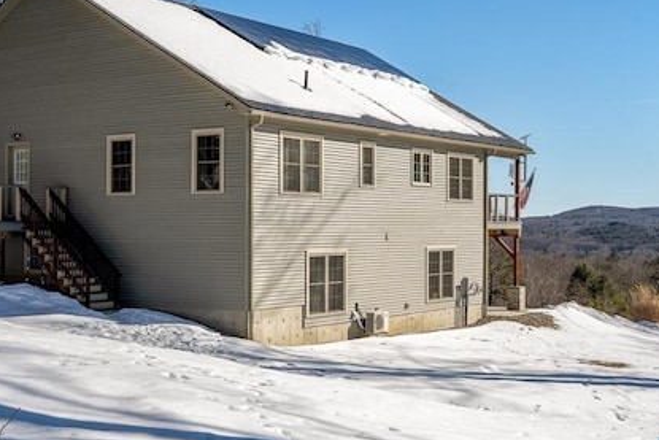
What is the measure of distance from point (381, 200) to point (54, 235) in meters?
7.56

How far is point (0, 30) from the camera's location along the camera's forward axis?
21.3 metres

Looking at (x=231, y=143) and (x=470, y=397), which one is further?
(x=231, y=143)

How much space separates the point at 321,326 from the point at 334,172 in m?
3.43

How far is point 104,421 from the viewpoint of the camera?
7324 millimetres

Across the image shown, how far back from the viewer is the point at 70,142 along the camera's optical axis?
20117 mm

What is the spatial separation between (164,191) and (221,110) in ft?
7.39

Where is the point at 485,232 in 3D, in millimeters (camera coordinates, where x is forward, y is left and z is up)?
(25661, -4538, -371)

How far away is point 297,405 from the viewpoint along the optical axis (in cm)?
964

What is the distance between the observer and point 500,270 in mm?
50165

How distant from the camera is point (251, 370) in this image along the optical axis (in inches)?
466

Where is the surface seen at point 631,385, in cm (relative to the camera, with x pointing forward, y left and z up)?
(1649, -565, -309)

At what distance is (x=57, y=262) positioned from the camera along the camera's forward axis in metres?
18.7

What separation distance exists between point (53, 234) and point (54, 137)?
256 centimetres

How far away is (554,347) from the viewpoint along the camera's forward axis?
2232 centimetres

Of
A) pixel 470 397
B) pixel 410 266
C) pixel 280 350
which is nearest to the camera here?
pixel 470 397

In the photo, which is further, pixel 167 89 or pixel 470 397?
pixel 167 89

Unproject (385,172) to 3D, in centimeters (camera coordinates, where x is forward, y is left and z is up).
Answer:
(2127, -134, 115)

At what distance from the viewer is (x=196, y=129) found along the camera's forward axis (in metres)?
18.1

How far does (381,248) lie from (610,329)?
34.3ft

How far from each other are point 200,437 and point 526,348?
15.4 meters

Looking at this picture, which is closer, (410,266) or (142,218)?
(142,218)

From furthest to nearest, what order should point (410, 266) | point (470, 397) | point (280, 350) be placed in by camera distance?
point (410, 266), point (280, 350), point (470, 397)
